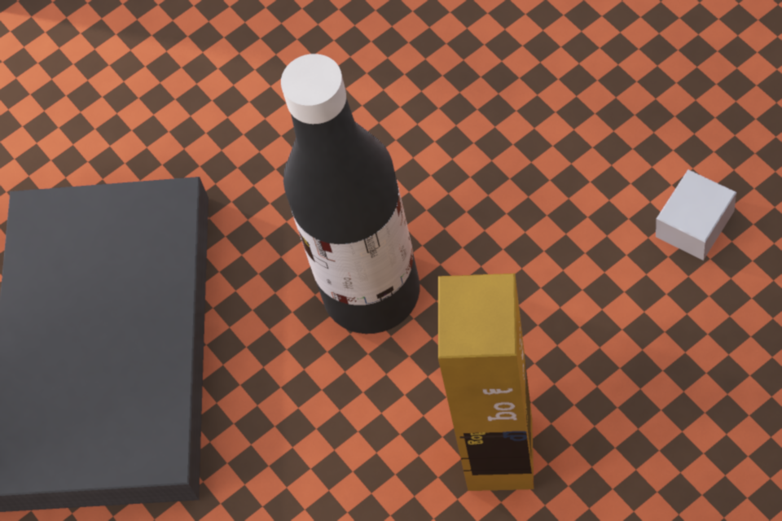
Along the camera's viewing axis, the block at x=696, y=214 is 102.8 cm out.
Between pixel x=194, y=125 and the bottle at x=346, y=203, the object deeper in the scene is pixel x=194, y=125.
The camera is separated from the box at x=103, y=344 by 103.0 cm.
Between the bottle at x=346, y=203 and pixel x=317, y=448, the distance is 17.2 cm.
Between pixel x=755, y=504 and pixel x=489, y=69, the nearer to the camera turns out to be pixel x=755, y=504.
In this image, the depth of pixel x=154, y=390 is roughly 101.2 cm.
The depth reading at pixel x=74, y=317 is 104.0 cm.
